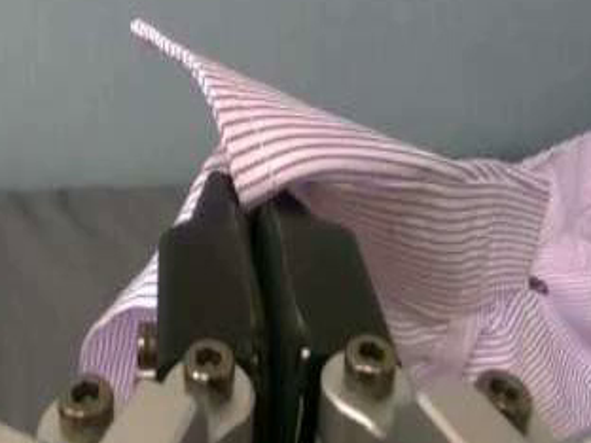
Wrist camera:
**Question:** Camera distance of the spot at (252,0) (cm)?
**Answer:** Somewhere near 53.6 centimeters.

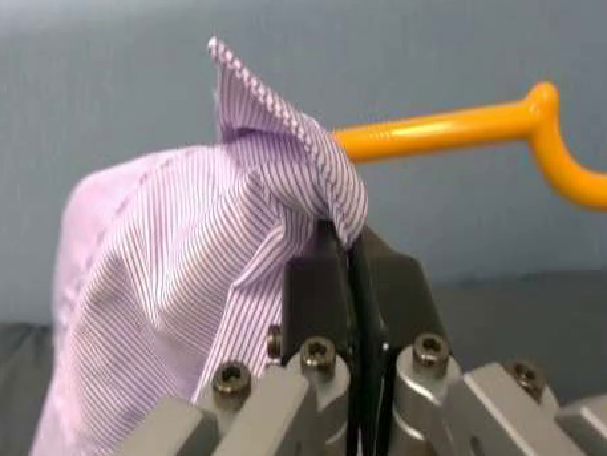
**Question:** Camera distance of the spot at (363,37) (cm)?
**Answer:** Somewhere near 51.8 centimeters.

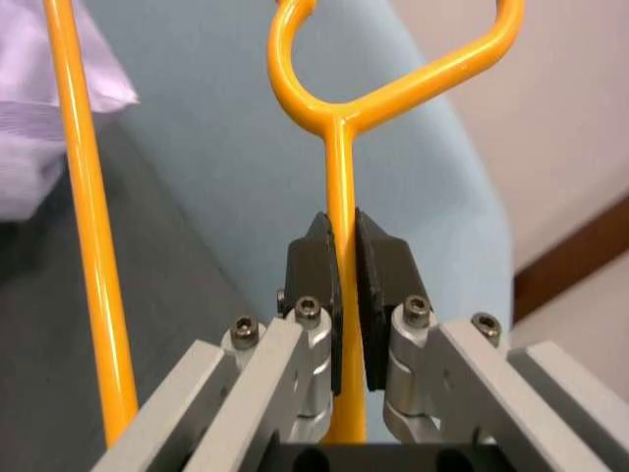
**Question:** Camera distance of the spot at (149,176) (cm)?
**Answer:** Somewhere near 48.8 centimeters.

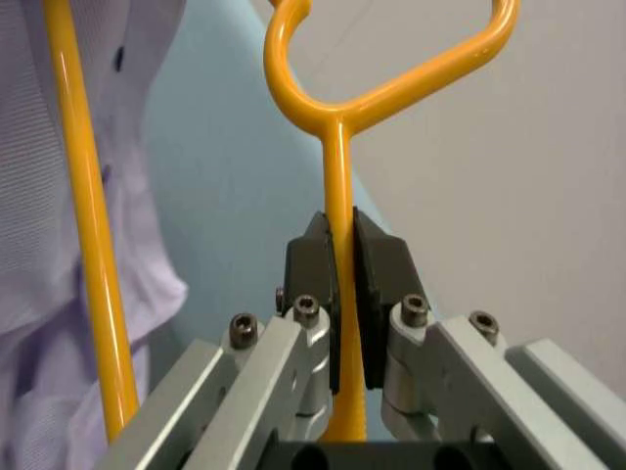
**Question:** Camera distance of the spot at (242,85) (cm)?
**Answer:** Somewhere near 54.5 centimeters.

